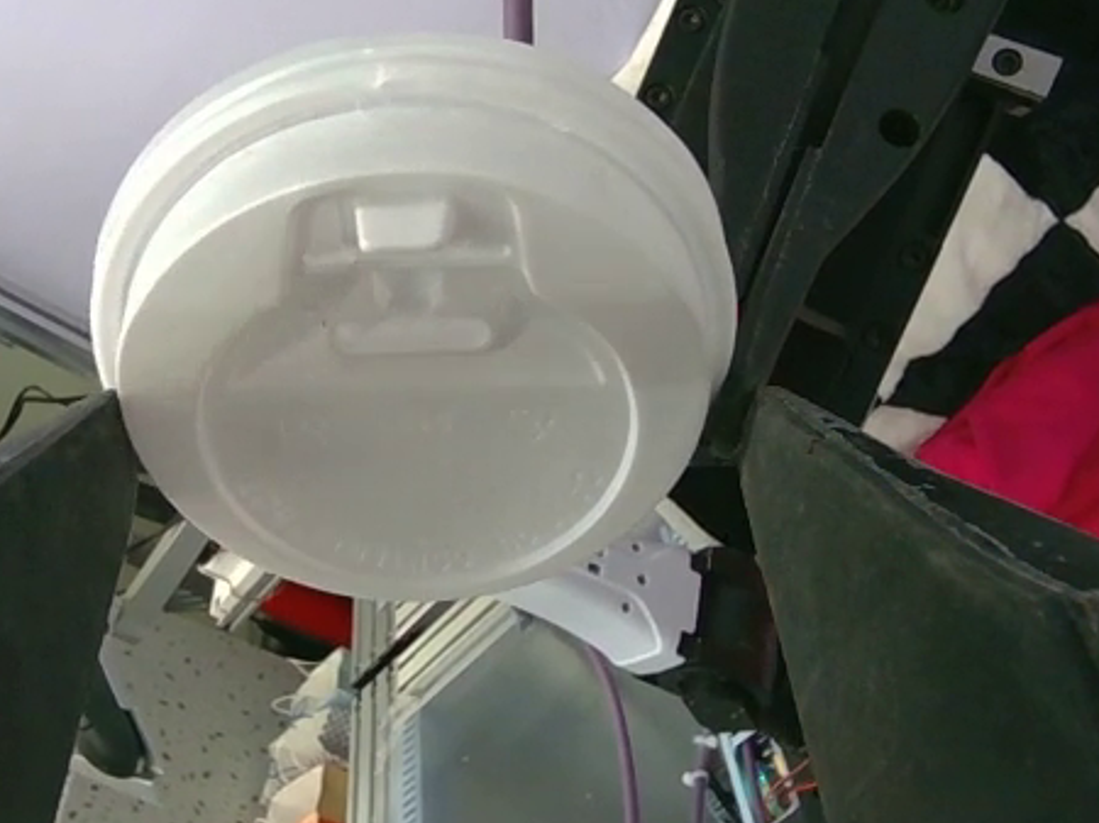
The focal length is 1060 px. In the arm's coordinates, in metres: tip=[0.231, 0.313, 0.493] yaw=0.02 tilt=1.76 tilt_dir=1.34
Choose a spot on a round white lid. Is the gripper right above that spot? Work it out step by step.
Round white lid: at (413, 313)
Where the gripper would land: (436, 405)
Error right in the picture ~ 0.018 m (measured in the arm's xy plane; from this camera angle, the point appears left of the landing spot)
Error up in the picture ~ -0.011 m (measured in the arm's xy plane; from this camera angle, the point appears above the landing spot)
Picture right, in the arm's axes = (cos(yaw), sin(yaw)) = (cos(0.02), sin(0.02)) = (1.000, 0.020)
Picture up, in the arm's axes = (-sin(yaw), cos(yaw)) = (-0.020, 1.000)
Move = error right * picture right + error up * picture up = 0.018 * (1.000, 0.020) + (-0.011) * (-0.020, 1.000) = (0.018, -0.011) m
Goal = tip + move = (0.231, 0.313) + (0.018, -0.011) = (0.249, 0.302) m
Distance to move = sqrt(0.018**2 + (-0.011)**2) = 0.021 m
Lined up (within 0.02 m)? 0.021 >= 0.02, so no
